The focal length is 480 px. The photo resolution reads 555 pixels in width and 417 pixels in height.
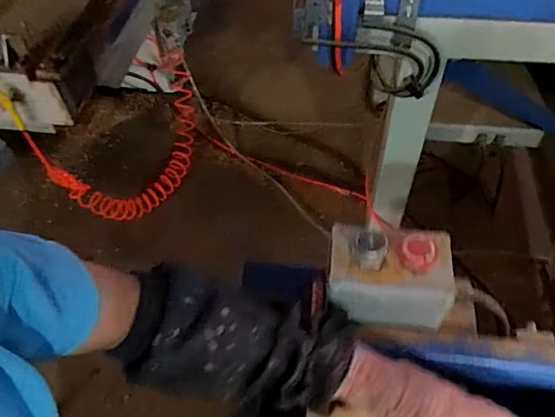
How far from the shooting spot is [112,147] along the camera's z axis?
6.660 feet

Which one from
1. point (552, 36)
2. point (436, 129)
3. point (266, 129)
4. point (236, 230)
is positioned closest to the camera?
point (552, 36)

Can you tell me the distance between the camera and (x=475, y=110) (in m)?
1.564

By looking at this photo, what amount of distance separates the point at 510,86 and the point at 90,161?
1586 mm

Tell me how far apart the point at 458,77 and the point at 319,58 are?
2.155ft

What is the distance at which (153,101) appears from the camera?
218.2 centimetres

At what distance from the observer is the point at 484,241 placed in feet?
5.881

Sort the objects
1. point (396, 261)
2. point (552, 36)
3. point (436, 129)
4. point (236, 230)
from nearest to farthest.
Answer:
point (396, 261)
point (552, 36)
point (436, 129)
point (236, 230)

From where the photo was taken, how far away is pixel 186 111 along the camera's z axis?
2.085 meters

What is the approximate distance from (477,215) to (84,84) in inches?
57.15

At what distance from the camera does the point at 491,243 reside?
5.824ft

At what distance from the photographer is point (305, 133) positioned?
2128 mm

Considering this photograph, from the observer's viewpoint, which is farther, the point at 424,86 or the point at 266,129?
the point at 266,129

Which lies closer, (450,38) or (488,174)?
(450,38)

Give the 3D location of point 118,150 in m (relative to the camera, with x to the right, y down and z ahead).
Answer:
(-0.658, -0.240, 2.006)

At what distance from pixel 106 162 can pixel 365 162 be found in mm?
1121

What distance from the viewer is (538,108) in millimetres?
1475

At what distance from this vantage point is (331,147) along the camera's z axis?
2.231 metres

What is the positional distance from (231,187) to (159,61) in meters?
0.622

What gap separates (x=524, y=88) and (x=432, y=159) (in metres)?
0.429

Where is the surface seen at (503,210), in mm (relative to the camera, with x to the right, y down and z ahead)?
(806, 6, 1722)

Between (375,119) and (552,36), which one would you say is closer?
(552,36)

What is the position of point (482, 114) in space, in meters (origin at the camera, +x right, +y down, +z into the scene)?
(0.664, -0.304, 1.570)
